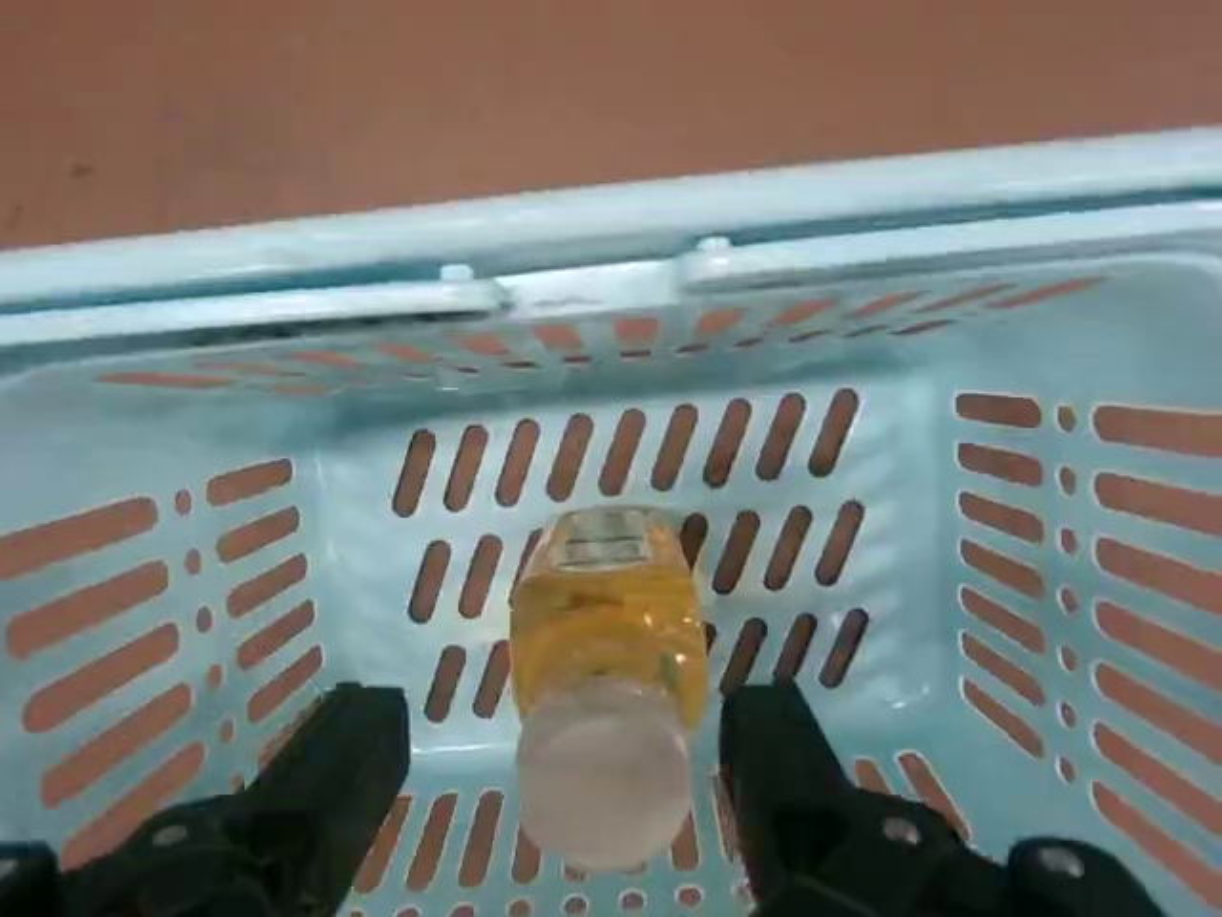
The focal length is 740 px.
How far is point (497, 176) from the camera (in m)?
0.294
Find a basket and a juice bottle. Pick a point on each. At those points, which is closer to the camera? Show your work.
Basket: at (913, 400), depth ~ 30.0 cm
Juice bottle: at (604, 621), depth ~ 20.2 cm
Compare the depths: 20.2 < 30.0
Closer to the camera: juice bottle
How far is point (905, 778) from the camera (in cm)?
29.2
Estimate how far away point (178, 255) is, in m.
0.124
